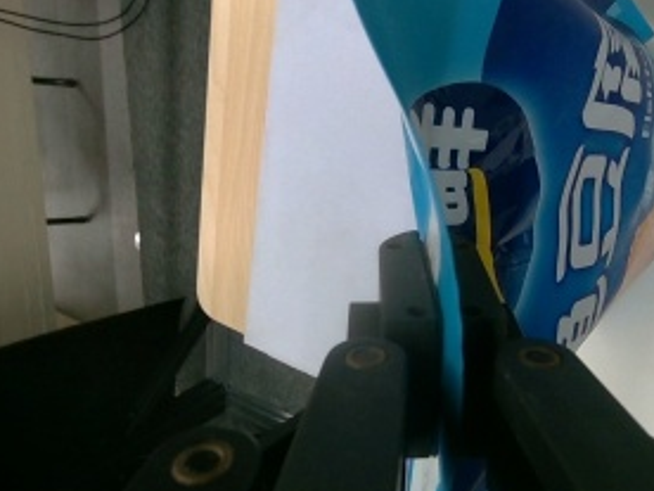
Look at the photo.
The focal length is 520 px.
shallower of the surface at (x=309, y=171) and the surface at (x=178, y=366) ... the surface at (x=309, y=171)
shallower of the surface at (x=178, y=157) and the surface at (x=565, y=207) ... the surface at (x=565, y=207)
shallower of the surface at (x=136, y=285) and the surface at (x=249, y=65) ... the surface at (x=249, y=65)
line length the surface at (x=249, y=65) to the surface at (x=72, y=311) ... 1.75 meters
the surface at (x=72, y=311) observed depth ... 1.89 meters
